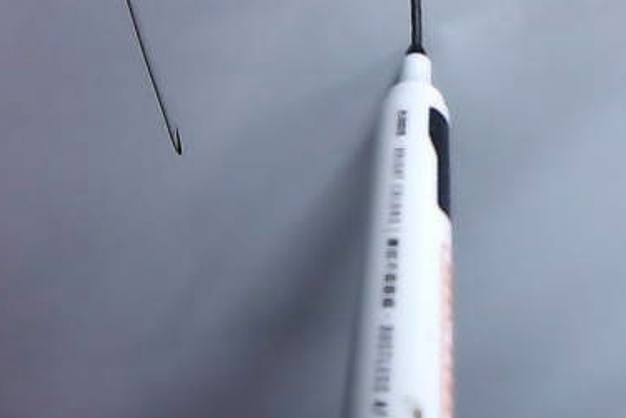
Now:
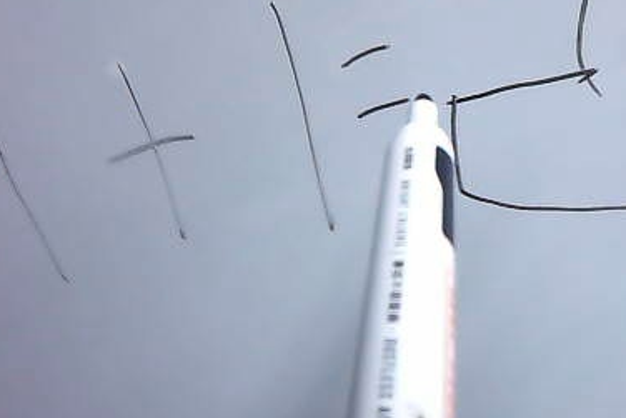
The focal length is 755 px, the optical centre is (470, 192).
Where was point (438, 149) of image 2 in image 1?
moved
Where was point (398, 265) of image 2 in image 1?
moved
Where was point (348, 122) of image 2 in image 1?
out of view
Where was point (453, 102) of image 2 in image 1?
out of view
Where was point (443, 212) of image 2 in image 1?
moved
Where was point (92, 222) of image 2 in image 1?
out of view
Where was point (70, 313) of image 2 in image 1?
out of view
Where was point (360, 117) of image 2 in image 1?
out of view
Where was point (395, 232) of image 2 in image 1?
moved
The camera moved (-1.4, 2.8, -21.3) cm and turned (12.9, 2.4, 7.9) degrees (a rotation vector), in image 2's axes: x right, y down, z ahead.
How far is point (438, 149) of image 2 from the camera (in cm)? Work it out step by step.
Match in image 1: it moved, so can't triangulate
Depth ~ 15.1 cm
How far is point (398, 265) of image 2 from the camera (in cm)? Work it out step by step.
Match in image 1: it moved, so can't triangulate
Depth ~ 12.2 cm
